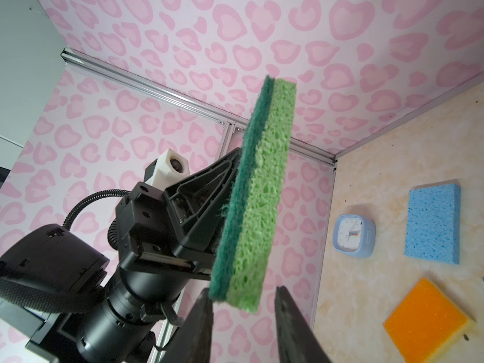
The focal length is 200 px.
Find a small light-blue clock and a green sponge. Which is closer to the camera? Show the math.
Small light-blue clock: pixel (354, 231), depth: about 47.9 cm
Green sponge: pixel (243, 251), depth: about 8.9 cm
Comparison: 8.9 < 47.9
Closer: green sponge
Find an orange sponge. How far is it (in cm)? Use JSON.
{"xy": [426, 322], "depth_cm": 30.4}
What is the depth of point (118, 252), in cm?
13.4
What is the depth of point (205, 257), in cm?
15.6
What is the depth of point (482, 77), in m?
0.36
